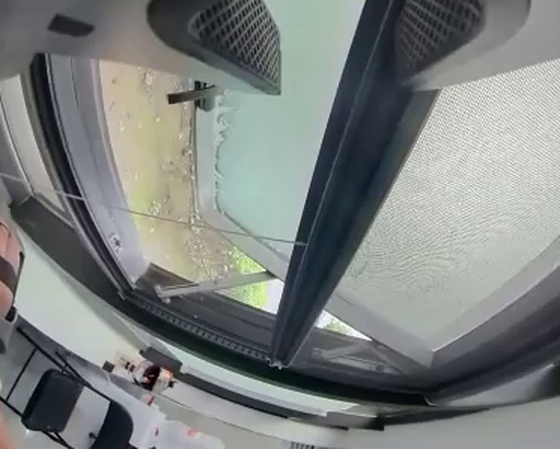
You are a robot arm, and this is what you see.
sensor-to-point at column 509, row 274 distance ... 10.0 inches
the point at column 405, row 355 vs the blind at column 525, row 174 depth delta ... 11.4 inches
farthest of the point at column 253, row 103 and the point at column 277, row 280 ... the point at column 277, row 280
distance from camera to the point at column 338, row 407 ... 52.8 inches
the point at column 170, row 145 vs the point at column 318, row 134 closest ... the point at column 318, row 134
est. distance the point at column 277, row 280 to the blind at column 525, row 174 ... 22.8 inches
